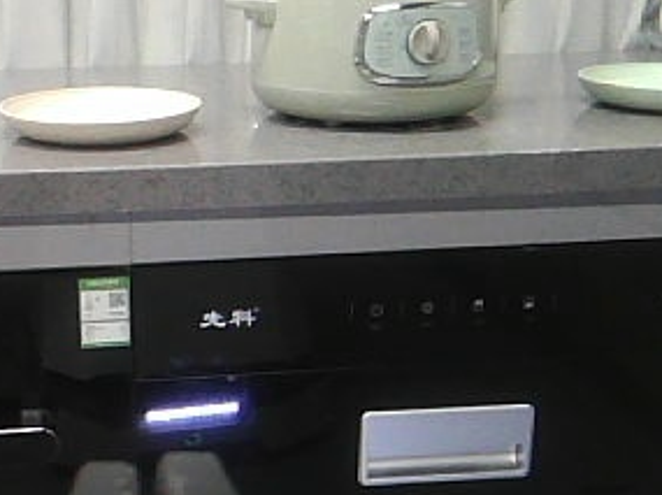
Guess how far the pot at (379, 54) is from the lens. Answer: roughly 111.2cm
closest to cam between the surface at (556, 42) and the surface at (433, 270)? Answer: the surface at (433, 270)
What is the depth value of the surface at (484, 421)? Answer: roughly 111.1cm
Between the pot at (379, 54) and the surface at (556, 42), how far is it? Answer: roughly 63.2cm
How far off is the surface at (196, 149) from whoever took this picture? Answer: roughly 101.0cm
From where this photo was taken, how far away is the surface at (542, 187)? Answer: roughly 104.4cm
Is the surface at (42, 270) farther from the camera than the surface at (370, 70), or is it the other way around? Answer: the surface at (370, 70)
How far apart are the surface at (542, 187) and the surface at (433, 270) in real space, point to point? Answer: roughly 11.7cm
